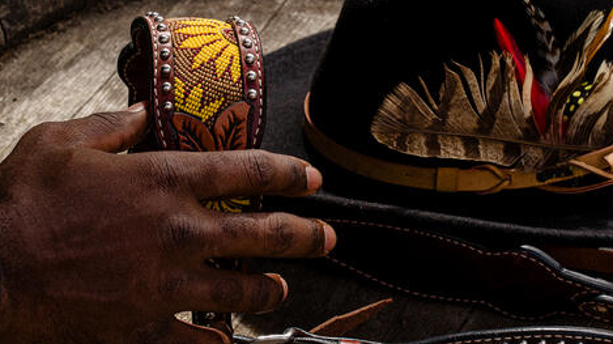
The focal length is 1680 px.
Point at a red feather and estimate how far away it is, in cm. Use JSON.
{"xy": [520, 75], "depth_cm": 100.1}
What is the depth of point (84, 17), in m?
1.25
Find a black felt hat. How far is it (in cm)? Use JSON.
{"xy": [460, 34], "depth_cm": 100.3}
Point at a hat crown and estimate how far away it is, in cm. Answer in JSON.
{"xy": [456, 15], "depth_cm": 100.1}
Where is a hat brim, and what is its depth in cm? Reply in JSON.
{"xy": [533, 207], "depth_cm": 103.0}
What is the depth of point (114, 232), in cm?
86.9
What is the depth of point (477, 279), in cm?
99.8
